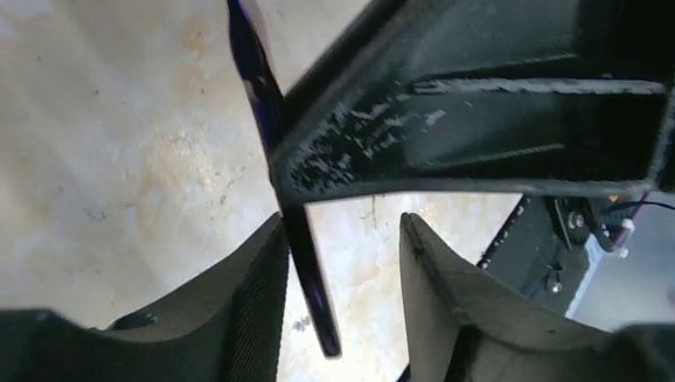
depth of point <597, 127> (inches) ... 4.4
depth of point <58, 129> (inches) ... 6.2
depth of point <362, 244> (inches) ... 10.0
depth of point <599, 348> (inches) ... 1.6
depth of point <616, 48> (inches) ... 3.9
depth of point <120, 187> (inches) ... 6.8
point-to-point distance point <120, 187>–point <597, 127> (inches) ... 5.8
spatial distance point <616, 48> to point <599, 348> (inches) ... 3.2
